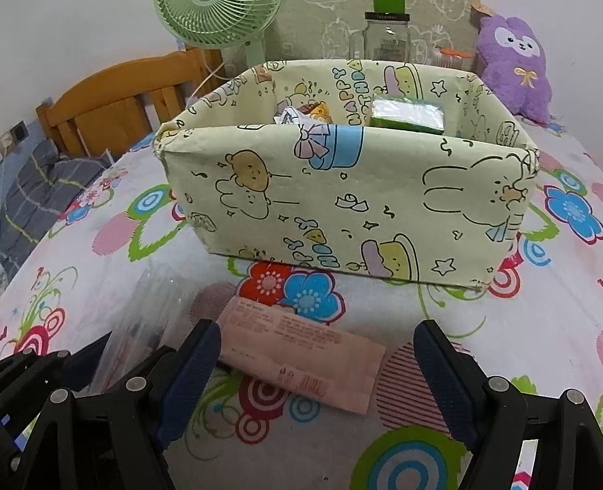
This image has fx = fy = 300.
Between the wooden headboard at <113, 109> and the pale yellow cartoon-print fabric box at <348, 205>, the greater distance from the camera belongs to the wooden headboard.
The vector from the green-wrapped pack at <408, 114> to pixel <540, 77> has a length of 0.383 m.
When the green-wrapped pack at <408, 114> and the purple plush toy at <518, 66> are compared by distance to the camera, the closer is the green-wrapped pack.
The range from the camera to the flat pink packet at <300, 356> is 0.140 m.
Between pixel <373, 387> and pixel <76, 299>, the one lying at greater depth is pixel <76, 299>.
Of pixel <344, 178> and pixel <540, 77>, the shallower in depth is pixel <344, 178>.
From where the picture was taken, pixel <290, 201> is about 0.140 m away.
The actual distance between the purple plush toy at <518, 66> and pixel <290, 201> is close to 0.464 m.
